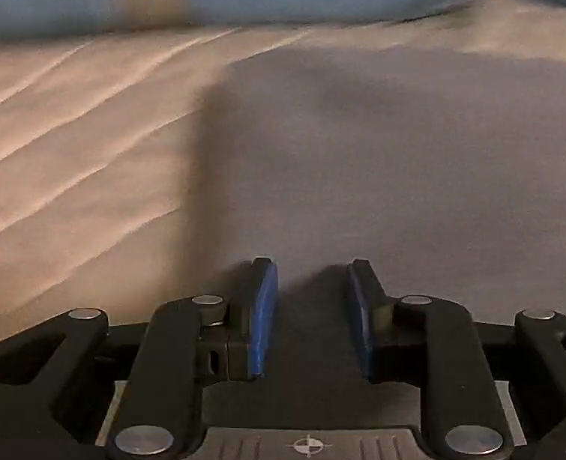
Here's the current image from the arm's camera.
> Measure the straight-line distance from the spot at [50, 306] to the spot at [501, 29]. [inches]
9.9 in
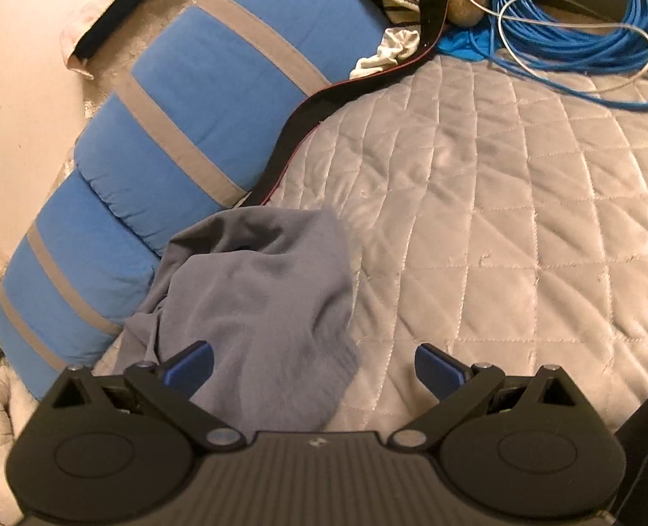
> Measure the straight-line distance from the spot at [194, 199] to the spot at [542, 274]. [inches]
19.4 in
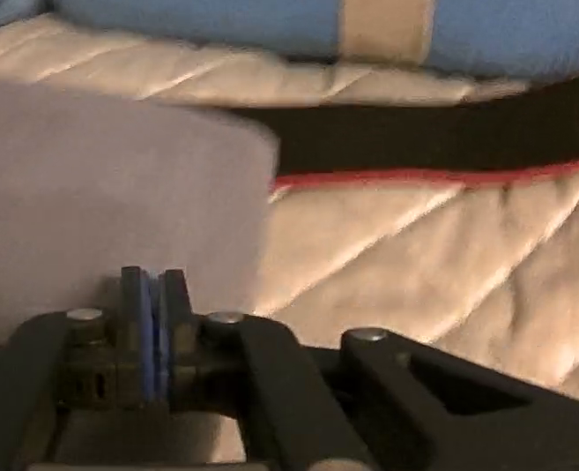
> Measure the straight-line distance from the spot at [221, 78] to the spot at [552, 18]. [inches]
6.5 in
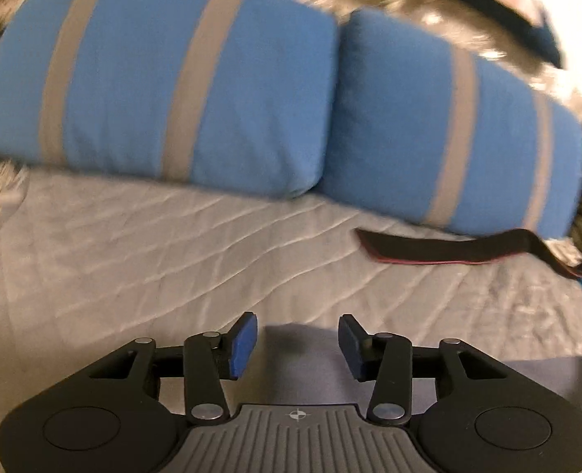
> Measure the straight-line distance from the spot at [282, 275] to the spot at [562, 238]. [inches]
17.6 in
